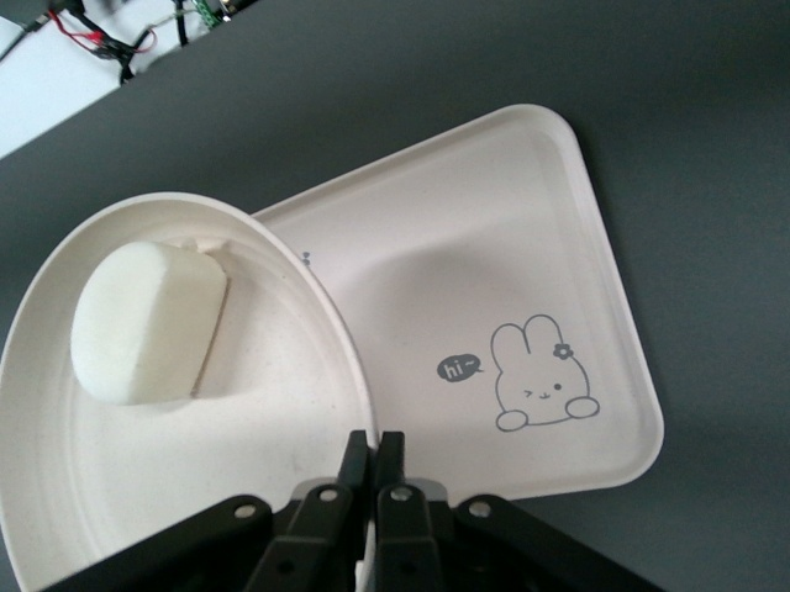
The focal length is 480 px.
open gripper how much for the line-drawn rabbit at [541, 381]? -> around 4.7 centimetres
